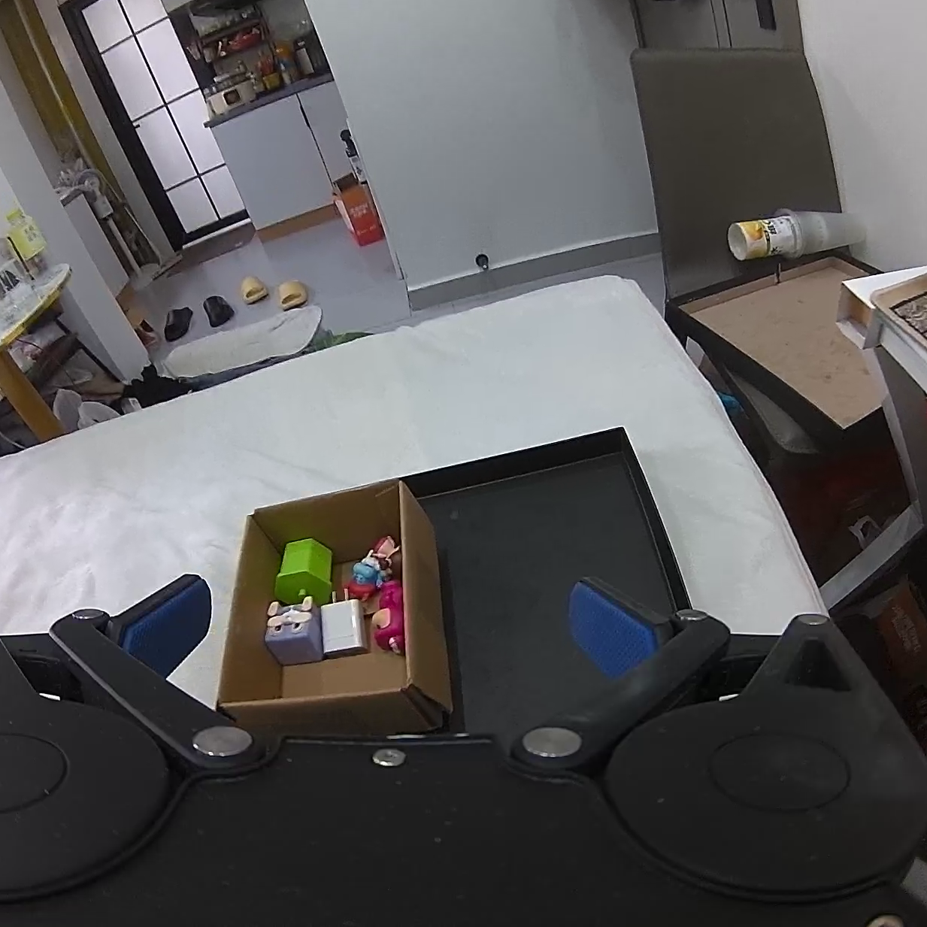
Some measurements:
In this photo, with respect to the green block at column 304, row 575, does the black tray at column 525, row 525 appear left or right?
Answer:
Right
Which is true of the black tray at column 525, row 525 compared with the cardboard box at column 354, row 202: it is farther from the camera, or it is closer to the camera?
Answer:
Closer
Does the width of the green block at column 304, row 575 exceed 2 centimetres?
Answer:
Yes
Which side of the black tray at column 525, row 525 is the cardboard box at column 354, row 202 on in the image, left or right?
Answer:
Left
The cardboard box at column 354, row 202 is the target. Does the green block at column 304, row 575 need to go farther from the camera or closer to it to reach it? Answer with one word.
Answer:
Farther
